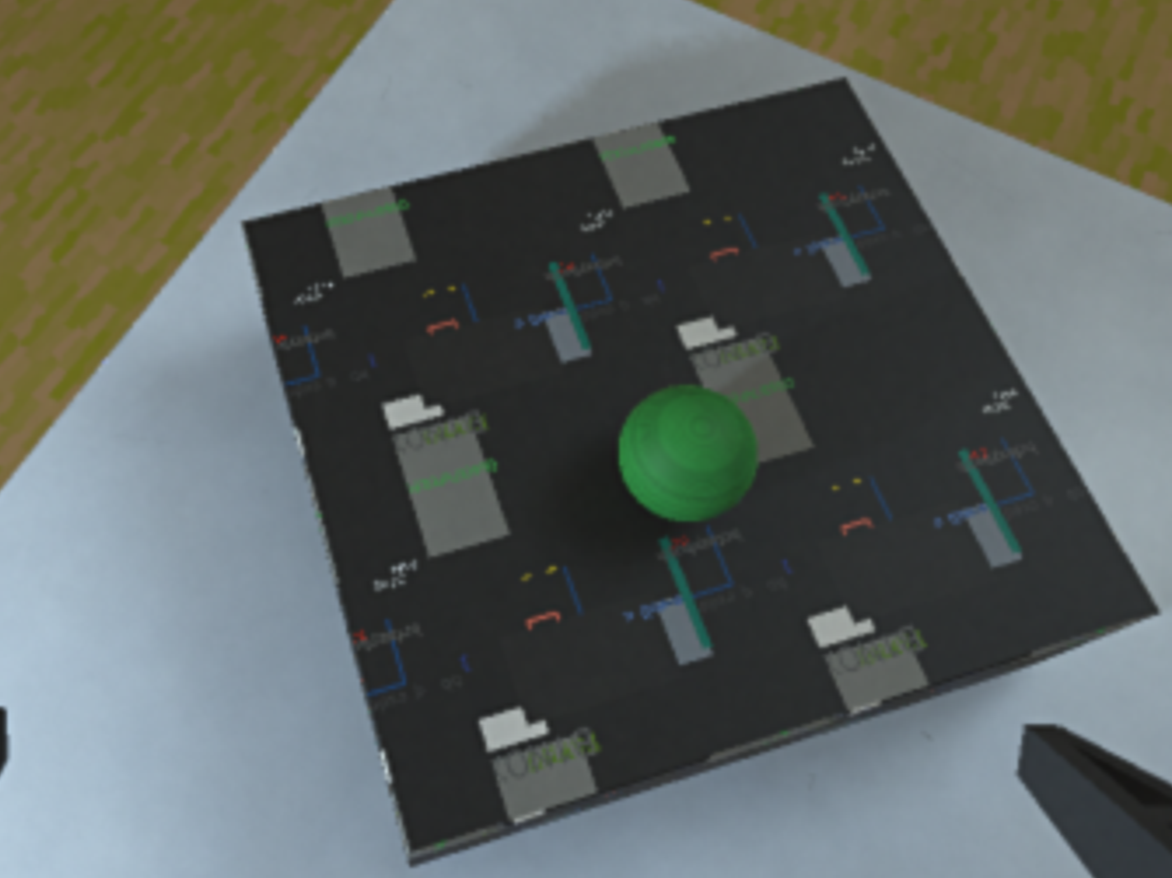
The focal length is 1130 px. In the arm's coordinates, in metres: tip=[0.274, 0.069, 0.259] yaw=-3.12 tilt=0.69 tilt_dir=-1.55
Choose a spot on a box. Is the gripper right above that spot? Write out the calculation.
Box: at (526, 519)
Where the gripper would land, going straight down: (446, 862)
Error right in the image ≈ 0.022 m
Error up in the image ≈ 0.092 m
Image right, in the arm's axes = (cos(yaw), sin(yaw)) = (cos(-3.12), sin(-3.12)) = (-1.000, -0.022)
Image up, in the arm's axes = (-sin(yaw), cos(yaw)) = (0.022, -1.000)
Move = error right × image right + error up × image up = 0.022 × (-1.000, -0.022) + 0.092 × (0.022, -1.000) = (-0.020, -0.092) m
Target = tip + move = (0.274, 0.069) + (-0.020, -0.092) = (0.254, -0.023) m
Distance to move = √((-0.020)² + (-0.092)²) = 0.094 m
Lined up (within 0.02 m)? 0.094 ≥ 0.02, so no
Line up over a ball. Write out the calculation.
Ball: at (687, 452)
Where the gripper would land, going straight down: (446, 862)
Error right in the image ≈ 0.063 m
Error up in the image ≈ 0.099 m
Image right, in the arm's axes = (cos(yaw), sin(yaw)) = (cos(-3.12), sin(-3.12)) = (-1.000, -0.022)
Image up, in the arm's axes = (-sin(yaw), cos(yaw)) = (0.022, -1.000)
Move = error right × image right + error up × image up = 0.063 × (-1.000, -0.022) + 0.099 × (0.022, -1.000) = (-0.061, -0.100) m
Target = tip + move = (0.274, 0.069) + (-0.061, -0.100) = (0.213, -0.031) m
Distance to move = √((-0.061)² + (-0.100)²) = 0.117 m
Already lined up (within 0.02 m)? 0.117 ≥ 0.02, so no
